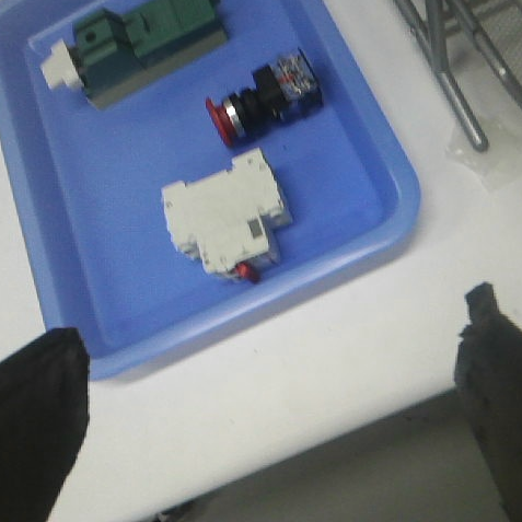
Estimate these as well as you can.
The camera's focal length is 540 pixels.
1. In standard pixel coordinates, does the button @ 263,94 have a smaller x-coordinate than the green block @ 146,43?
no
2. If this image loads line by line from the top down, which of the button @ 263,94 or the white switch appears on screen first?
the button
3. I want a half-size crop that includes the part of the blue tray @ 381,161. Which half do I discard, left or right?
left
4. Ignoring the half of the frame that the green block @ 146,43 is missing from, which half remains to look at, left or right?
left
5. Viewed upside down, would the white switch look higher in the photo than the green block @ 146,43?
yes
